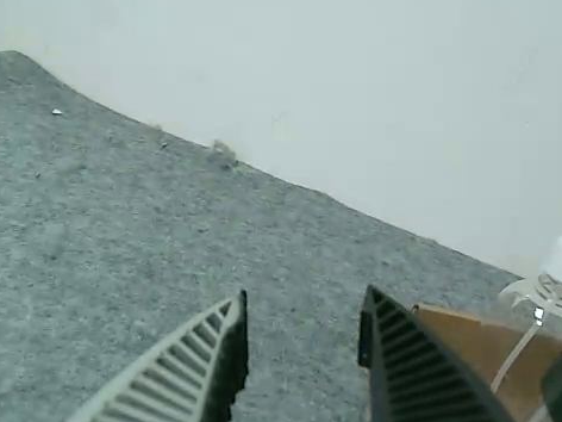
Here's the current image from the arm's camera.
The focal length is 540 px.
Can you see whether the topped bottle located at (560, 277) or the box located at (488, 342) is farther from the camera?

the box

